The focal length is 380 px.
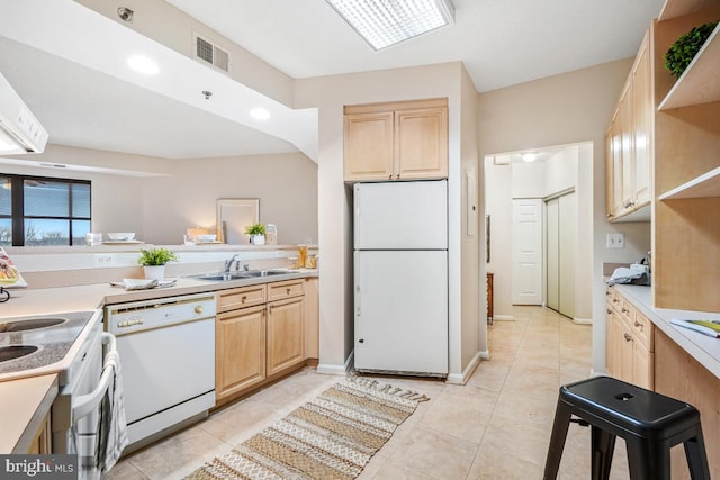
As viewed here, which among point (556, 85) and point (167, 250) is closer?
point (167, 250)

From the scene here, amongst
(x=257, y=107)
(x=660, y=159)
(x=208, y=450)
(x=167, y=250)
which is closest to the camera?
(x=660, y=159)

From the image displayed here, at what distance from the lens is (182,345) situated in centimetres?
227

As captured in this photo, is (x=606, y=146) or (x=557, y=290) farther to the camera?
(x=557, y=290)

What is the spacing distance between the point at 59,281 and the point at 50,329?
127 centimetres

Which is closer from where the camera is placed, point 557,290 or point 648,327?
point 648,327

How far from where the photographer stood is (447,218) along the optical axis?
10.1ft

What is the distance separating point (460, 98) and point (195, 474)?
10.2 ft

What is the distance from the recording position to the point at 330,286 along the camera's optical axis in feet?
11.0

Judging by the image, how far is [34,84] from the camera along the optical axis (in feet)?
11.1

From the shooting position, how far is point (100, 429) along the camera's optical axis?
137cm

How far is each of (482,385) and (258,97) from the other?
2.98 m

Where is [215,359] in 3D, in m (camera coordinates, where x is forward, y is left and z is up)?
(2.49, 0.95, -0.79)

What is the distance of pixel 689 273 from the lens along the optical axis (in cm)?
164

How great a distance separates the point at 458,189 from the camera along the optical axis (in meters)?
3.07

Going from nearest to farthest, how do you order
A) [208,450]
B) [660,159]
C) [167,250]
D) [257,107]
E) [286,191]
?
[660,159]
[208,450]
[167,250]
[257,107]
[286,191]

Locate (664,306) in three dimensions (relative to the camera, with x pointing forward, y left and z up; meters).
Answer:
(1.68, -1.36, -0.30)

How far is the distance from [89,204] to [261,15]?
5.68 metres

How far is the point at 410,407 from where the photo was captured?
2648 mm

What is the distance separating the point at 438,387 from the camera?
301 centimetres

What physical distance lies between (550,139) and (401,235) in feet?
5.46

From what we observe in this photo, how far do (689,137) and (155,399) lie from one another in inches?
116

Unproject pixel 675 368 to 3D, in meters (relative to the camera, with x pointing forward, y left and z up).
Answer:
(1.60, -1.34, -0.54)
